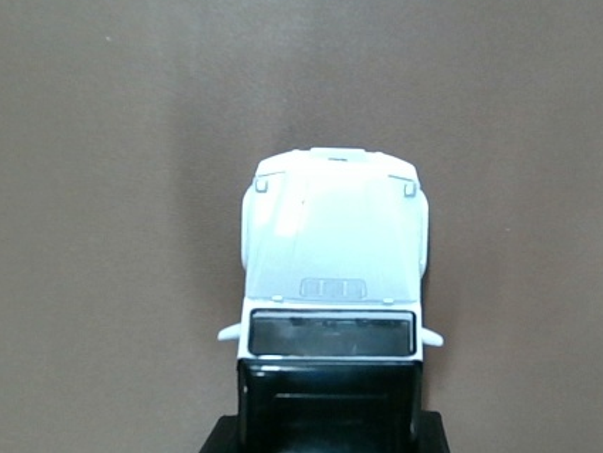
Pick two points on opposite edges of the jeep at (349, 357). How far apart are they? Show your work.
True span ≈ 4.2 cm
Endpoints: (239, 359), (422, 357)
Span in the image = √((422 - 239)² + (359 - 357)²) = 183 px
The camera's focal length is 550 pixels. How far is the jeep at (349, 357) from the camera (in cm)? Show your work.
Distance = focal length × true span / span in the image = 550 × 4.2 / 183 = 12.6 cm
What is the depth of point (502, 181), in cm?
17.6
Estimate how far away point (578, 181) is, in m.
0.177
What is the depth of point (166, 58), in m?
0.170
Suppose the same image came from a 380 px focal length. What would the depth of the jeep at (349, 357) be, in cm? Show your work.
Distance = focal length × true span / span in the image = 380 × 4.2 / 183 = 8.7 cm
